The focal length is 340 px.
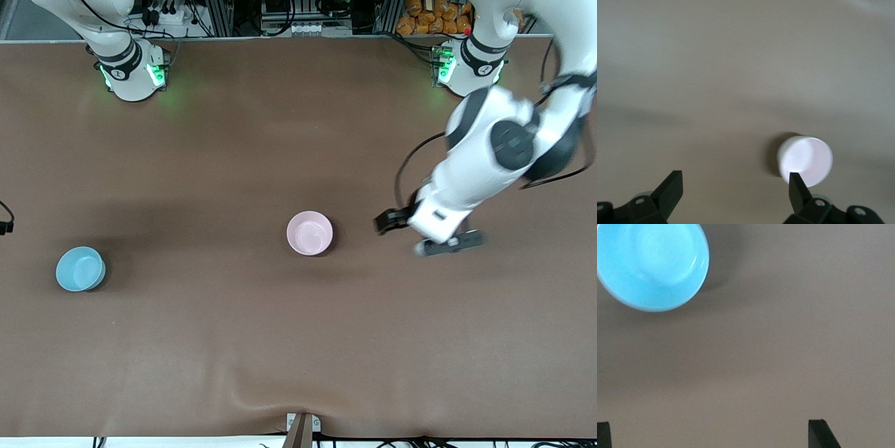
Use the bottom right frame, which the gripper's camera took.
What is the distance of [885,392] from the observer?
18.78 inches

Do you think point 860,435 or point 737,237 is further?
point 860,435

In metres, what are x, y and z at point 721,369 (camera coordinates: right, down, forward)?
(-0.033, 0.044, 0.452)

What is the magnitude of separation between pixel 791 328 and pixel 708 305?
0.108 metres

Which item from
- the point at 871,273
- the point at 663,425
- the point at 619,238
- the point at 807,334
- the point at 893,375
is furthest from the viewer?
the point at 663,425

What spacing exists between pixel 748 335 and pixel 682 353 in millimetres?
90

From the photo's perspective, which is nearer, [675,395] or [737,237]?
[737,237]

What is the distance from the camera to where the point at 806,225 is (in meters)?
0.364

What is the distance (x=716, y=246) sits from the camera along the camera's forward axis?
14.73 inches

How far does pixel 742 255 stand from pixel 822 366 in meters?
0.186

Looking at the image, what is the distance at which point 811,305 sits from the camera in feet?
1.349

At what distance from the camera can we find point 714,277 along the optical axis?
1.284 ft

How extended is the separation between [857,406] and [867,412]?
0.019 m

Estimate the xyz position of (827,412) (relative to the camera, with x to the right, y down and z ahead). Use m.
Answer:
(0.115, 0.108, 0.491)

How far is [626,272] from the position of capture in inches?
14.59

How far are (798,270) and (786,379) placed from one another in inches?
6.03

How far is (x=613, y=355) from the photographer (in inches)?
17.21

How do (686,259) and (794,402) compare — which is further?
(794,402)

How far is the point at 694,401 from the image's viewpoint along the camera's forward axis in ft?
1.561

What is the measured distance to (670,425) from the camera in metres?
0.495

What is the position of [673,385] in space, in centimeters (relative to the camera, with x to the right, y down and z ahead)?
(-10.0, 6.8, 46.2)

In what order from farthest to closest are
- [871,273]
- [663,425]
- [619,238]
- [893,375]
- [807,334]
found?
[663,425]
[893,375]
[807,334]
[871,273]
[619,238]

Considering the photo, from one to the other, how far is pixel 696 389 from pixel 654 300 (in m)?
0.151
